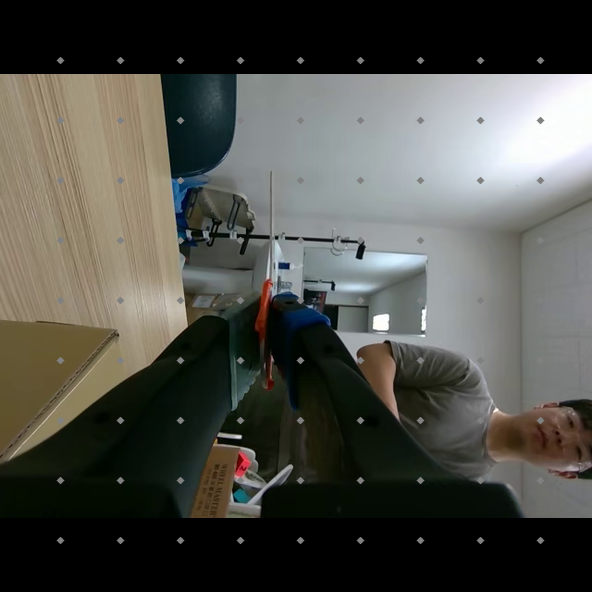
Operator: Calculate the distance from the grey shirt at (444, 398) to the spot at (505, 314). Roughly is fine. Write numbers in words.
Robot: Seven feet
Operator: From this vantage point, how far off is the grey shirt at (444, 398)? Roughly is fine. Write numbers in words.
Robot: Three feet
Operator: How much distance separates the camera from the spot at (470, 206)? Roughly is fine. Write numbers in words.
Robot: Seven feet
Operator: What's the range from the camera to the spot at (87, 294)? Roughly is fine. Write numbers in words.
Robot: One foot
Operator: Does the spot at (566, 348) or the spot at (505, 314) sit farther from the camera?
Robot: The spot at (505, 314)
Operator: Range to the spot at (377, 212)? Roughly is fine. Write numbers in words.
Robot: Eight feet
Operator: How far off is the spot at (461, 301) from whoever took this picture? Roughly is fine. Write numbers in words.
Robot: Eight feet
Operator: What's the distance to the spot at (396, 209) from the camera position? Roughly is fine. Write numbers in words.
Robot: Eight feet
